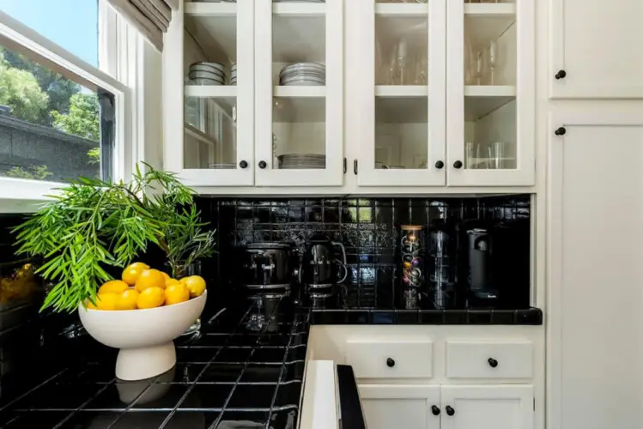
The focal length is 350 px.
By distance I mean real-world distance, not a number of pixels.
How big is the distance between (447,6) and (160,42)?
39.7 inches

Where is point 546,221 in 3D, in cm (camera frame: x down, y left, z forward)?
(3, -77, 120)

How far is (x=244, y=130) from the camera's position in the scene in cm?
125

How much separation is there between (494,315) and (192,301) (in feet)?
3.18

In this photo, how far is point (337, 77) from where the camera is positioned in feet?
4.08

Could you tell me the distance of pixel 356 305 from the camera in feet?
4.07

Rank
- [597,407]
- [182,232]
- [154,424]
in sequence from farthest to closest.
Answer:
[597,407] → [182,232] → [154,424]

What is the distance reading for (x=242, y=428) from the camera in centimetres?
56

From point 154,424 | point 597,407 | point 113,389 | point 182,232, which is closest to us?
point 154,424

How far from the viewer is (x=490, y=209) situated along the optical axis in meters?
1.55

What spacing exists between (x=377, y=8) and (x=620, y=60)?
0.85 meters

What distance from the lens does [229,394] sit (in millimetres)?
663

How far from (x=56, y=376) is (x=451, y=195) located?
53.9 inches

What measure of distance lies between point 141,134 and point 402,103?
3.06ft

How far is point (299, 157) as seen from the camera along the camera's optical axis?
50.4 inches

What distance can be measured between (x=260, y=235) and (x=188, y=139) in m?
0.58

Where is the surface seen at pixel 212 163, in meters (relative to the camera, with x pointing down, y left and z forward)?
(-0.19, 0.40, 1.27)

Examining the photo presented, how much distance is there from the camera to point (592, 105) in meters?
1.19

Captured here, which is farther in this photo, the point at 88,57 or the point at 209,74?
the point at 209,74

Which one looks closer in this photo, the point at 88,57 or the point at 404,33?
the point at 88,57

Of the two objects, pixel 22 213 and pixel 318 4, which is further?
pixel 318 4

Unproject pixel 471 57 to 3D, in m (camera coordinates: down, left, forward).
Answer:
(-0.57, -0.55, 1.27)

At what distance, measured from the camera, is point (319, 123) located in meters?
1.29
